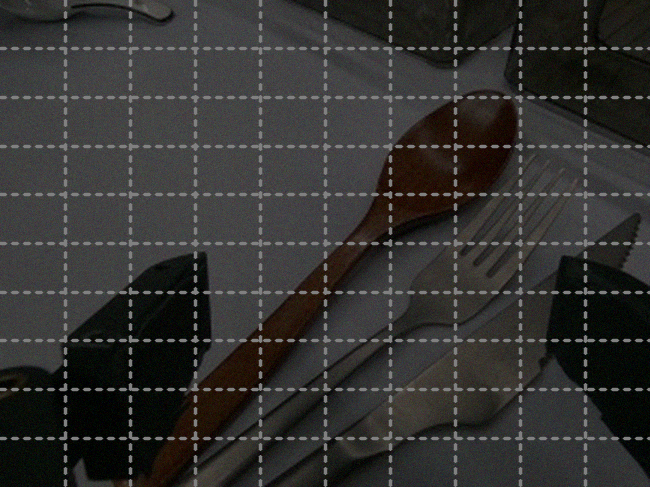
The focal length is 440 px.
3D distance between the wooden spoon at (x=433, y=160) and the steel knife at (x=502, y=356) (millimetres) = 74
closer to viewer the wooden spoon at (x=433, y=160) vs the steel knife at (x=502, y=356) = steel knife
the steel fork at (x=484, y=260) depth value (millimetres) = 147
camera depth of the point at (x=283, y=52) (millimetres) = 247
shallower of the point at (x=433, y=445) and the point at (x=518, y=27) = point at (x=433, y=445)
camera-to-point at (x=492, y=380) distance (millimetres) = 123
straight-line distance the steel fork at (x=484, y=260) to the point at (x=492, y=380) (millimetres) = 41
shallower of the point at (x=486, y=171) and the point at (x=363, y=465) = point at (x=363, y=465)
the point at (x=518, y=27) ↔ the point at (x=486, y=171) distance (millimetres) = 69
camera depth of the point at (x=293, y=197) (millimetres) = 178
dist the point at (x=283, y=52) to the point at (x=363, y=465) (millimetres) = 214
